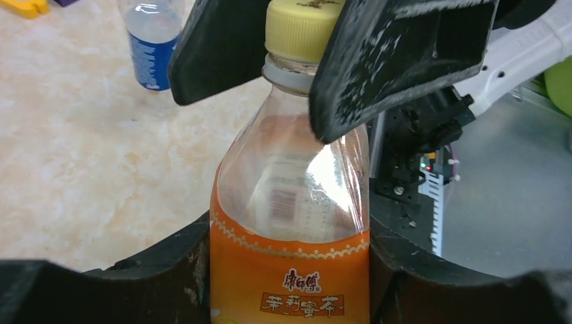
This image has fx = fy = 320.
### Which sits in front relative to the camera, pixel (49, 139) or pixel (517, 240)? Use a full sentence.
Pixel (49, 139) and pixel (517, 240) differ in depth, and the closer of them is pixel (49, 139).

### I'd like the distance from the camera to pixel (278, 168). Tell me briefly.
The distance between the lens and pixel (278, 168) is 9.2 centimetres.

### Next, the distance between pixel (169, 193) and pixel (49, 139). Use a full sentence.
A string stretched from pixel (169, 193) to pixel (49, 139) would measure 15.9 centimetres.

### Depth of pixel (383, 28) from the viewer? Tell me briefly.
The z-distance from the camera to pixel (383, 28) is 7.4 centimetres.

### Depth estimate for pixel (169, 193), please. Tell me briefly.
By my estimate, pixel (169, 193) is 40.4 centimetres from the camera.

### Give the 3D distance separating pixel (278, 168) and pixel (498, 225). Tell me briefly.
distance from pixel (278, 168) to pixel (498, 225) is roughly 55.8 centimetres

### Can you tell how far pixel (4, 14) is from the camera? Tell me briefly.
Pixel (4, 14) is at a depth of 45.6 centimetres.

